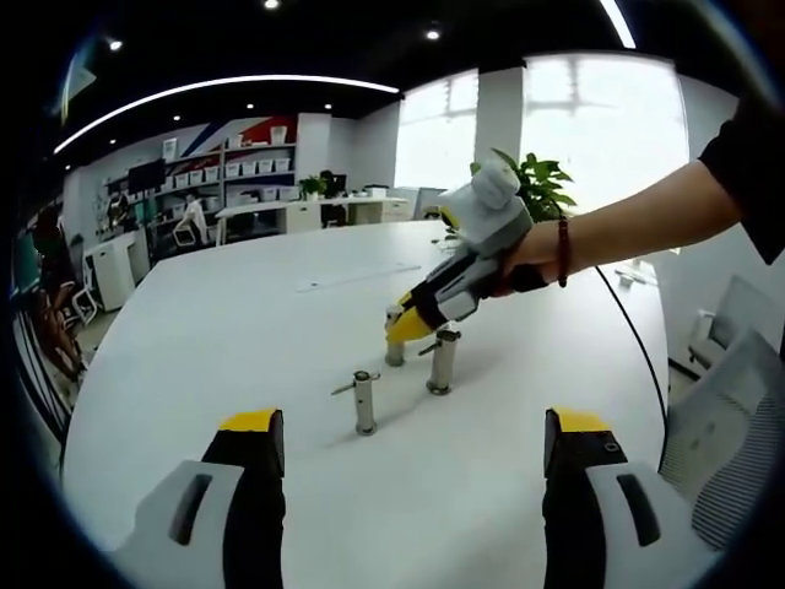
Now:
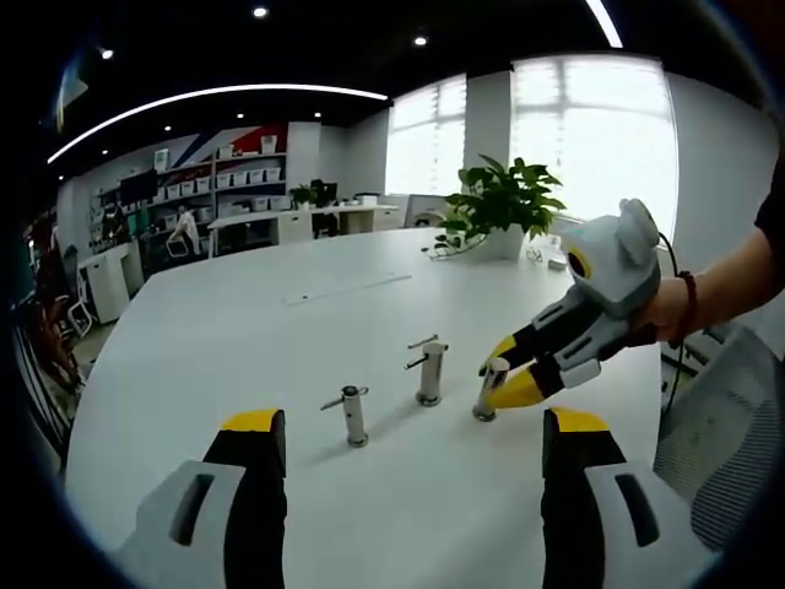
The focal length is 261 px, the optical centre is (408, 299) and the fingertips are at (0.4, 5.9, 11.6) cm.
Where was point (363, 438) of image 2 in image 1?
[372, 426]
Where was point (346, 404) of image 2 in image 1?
[357, 389]
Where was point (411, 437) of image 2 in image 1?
[420, 426]
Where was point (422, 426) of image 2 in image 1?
[431, 415]
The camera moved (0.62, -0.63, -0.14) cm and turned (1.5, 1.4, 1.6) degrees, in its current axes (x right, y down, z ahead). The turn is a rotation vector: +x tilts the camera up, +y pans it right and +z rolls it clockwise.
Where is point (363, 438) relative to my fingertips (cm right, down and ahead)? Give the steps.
Match in image 1: (372, 426)
Lens distortion: too large to triangulate
Depth by eye ≈ 19.7 cm
Right of the camera ≈ -3.8 cm
Down from the camera ≈ 11.9 cm
From the fingertips = (right, down, depth) − fingertips = (-3.8, 11.9, 19.7) − (0.4, 5.9, 11.6) = (-4.2, 6.0, 8.1) cm
Is that point where the fingertips would close? no
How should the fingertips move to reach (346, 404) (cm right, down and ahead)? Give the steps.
Match in image 1: (357, 389)
Lens distortion: small
Without the rotation = (357, 389) rotated by (-1.5, -1.4, -1.6) degrees = (352, 399)
Parallax in x = 352 − 346 = 6 px, too small to triangulate
Depth by eye ≈ 17.4 cm
Right of the camera ≈ -4.5 cm
Down from the camera ≈ 7.6 cm
From the fingertips = (right, down, depth) − fingertips = (-4.5, 7.6, 17.4) − (0.4, 5.9, 11.6) = (-4.9, 1.7, 5.8) cm
Is that point where the fingertips would close? no
